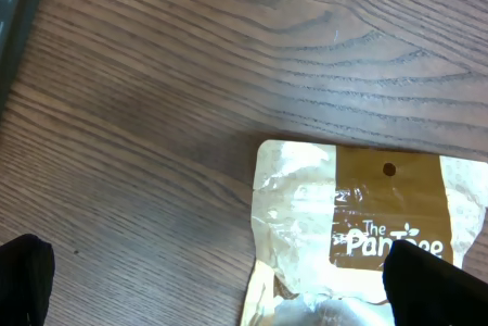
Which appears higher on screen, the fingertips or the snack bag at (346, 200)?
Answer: In the image, the snack bag at (346, 200) appears higher than the fingertips.
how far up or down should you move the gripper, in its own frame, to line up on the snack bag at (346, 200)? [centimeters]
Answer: In the gripper's frame, the vertical correction needed to align with the snack bag at (346, 200) is 4.5 cm down.
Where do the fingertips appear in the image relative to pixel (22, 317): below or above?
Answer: The fingertips appear above pixel (22, 317) in the image.
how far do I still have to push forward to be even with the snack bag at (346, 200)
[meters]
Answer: The forward offset of the snack bag at (346, 200) from the gripper's fingertips along the gripper's axis is 0.084 m.
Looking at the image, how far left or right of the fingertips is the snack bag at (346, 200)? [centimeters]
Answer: The sideways correction needed to align the end effector with the snack bag at (346, 200) is 7.2 cm to the right.
